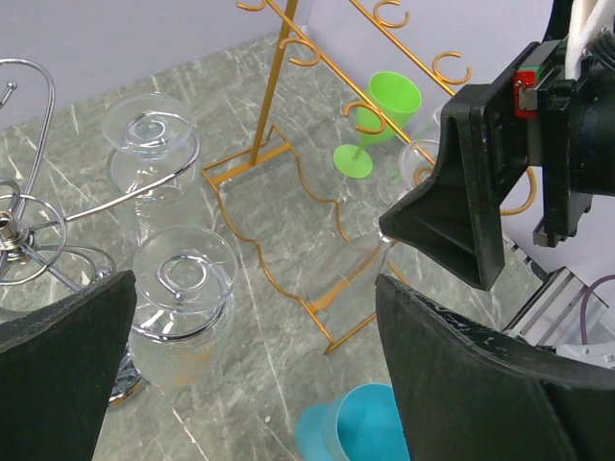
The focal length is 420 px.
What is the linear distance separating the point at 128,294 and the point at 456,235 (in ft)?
0.54

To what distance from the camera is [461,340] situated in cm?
8.9

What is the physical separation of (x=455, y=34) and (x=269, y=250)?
1.545ft

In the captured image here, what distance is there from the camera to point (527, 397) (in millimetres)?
64

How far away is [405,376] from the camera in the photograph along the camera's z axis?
0.12 m

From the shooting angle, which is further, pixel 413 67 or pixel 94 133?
pixel 413 67

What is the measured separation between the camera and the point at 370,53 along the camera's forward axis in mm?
846

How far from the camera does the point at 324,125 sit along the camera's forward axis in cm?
78.0

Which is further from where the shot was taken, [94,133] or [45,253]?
[94,133]

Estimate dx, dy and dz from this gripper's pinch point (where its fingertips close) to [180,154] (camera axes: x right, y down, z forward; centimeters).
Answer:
(-6.2, -6.7, 11.2)

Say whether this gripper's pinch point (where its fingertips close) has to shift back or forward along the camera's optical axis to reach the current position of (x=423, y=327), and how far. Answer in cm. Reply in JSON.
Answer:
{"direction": "back", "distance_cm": 4.3}

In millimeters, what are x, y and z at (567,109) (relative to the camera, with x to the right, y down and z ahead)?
(101, -47, 170)

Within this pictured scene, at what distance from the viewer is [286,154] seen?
72.1 centimetres

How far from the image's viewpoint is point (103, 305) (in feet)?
0.38

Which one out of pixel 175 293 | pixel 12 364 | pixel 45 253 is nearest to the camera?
pixel 12 364

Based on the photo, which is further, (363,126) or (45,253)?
(363,126)

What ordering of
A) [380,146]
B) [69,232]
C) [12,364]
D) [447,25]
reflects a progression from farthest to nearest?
[380,146] > [447,25] > [69,232] > [12,364]

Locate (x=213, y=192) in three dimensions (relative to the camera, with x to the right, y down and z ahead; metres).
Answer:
(-0.148, -0.060, 0.643)

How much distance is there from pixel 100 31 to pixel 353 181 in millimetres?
463

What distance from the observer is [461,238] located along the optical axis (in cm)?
22.2

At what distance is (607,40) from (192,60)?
72.1cm

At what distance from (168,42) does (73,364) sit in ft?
2.36

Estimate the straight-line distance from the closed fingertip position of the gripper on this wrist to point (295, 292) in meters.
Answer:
0.46

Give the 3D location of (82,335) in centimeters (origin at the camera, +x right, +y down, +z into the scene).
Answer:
(-5.9, 2.7, 10.3)

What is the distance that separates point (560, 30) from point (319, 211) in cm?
47.6

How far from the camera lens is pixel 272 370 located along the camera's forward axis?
21.32 inches

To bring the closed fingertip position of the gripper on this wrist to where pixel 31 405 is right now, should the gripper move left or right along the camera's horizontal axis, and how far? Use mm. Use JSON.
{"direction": "left", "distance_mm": 38}
